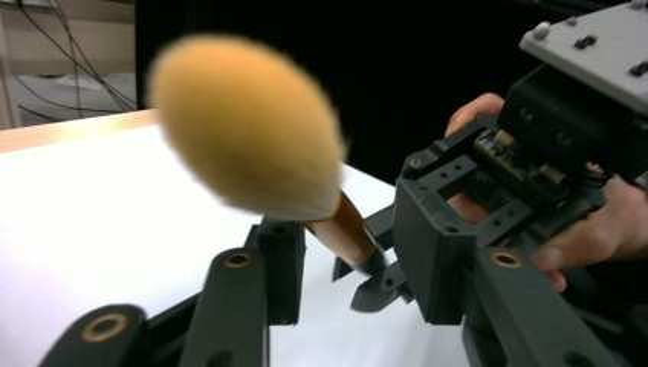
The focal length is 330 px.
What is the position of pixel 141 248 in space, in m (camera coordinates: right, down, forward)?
(-0.160, 0.057, 0.289)

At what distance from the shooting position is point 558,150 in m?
0.146

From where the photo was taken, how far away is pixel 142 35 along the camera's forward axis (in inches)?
48.32

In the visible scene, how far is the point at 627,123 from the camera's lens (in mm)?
127

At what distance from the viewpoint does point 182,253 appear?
29.7cm

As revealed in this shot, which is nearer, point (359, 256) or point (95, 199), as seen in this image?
point (359, 256)

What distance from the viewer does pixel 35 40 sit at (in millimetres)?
1261

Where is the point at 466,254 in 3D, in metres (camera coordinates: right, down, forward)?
(0.033, 0.016, 0.076)

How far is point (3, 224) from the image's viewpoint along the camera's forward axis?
27.2 cm

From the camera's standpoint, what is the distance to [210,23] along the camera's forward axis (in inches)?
46.29

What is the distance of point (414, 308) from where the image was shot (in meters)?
0.314

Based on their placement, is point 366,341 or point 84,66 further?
point 84,66

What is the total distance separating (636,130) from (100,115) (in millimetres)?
2113

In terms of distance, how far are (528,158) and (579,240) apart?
0.044 metres

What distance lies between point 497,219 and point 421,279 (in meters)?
0.083

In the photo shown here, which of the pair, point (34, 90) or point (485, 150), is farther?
point (34, 90)

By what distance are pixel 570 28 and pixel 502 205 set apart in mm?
81

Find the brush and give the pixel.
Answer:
[252, 138]
